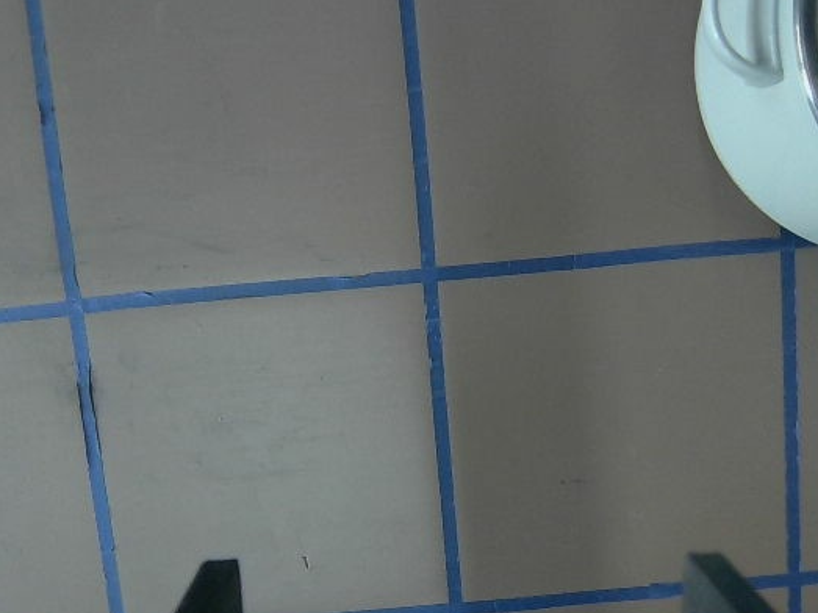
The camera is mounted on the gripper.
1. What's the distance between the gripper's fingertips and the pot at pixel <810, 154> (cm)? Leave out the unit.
31
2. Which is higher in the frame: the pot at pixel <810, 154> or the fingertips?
the pot at pixel <810, 154>
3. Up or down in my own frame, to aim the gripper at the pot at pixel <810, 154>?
up
